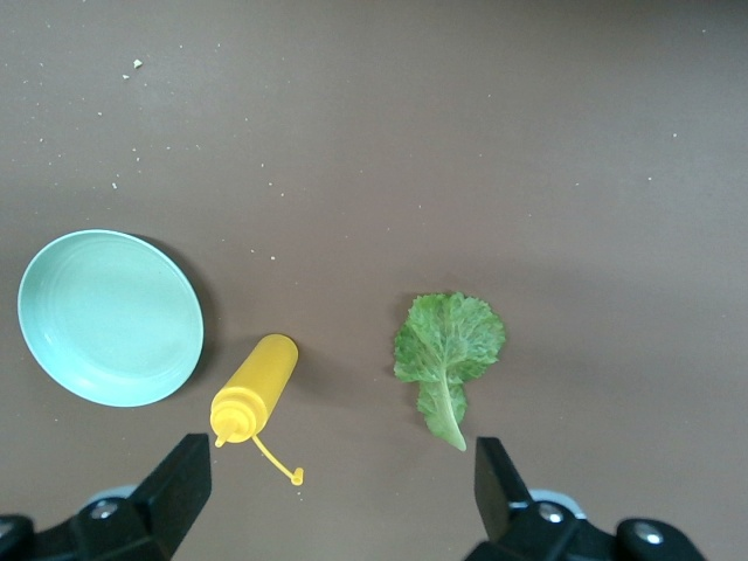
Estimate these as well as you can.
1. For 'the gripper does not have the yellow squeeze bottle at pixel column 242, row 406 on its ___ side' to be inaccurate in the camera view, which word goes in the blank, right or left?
left
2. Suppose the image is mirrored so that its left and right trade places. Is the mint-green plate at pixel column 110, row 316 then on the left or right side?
right
